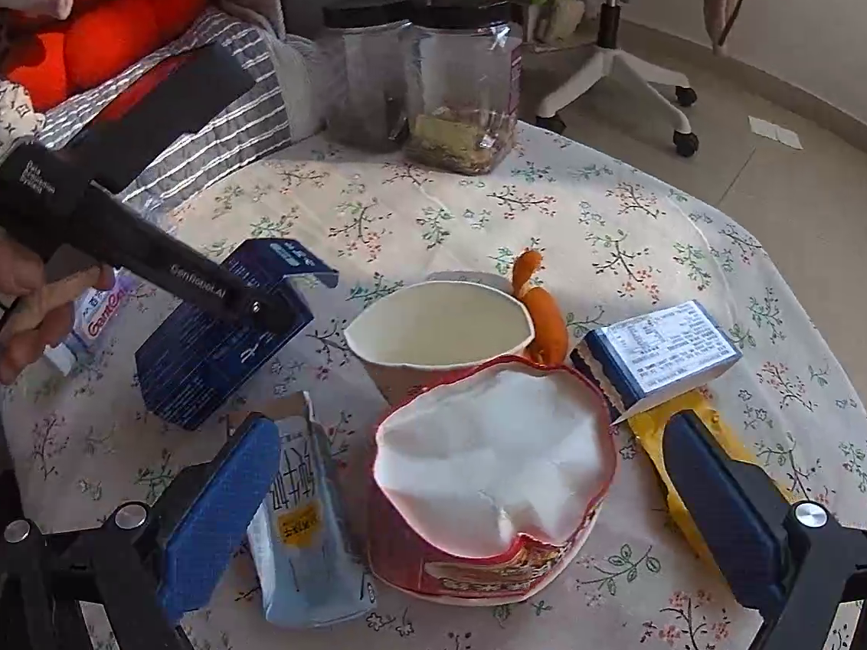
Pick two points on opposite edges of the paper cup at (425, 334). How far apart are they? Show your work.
True size ≈ 7.8 cm
Opposite edges: (360, 361), (514, 298)
Apparent size = √((514 - 360)² + (361 - 298)²) = 166 px
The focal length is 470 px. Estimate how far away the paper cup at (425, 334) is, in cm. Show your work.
Depth = focal length × true size / apparent size = 470 × 7.8 / 166 = 22.1 cm
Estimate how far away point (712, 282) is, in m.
0.345
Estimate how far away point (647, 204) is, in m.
0.409
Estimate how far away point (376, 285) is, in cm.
34.0
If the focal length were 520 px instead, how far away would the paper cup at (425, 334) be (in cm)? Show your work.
Depth = focal length × true size / apparent size = 520 × 7.8 / 166 = 24.4 cm
